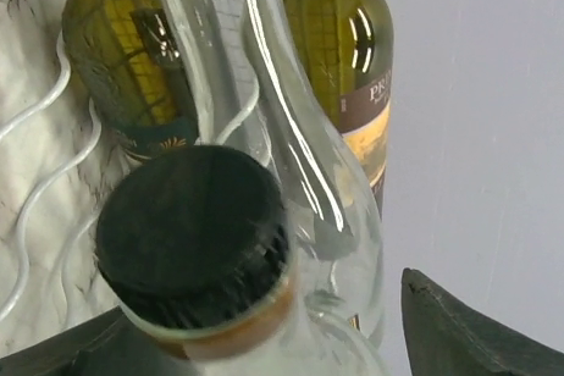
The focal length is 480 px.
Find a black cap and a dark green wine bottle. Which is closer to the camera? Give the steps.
Black cap: pixel (192, 235), depth ≈ 6.8 cm
Dark green wine bottle: pixel (121, 45), depth ≈ 23.2 cm
Comparison: 6.8 < 23.2
Closer: black cap
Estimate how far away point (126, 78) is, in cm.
23.9
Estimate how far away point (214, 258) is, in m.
0.066
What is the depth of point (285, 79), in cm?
15.2
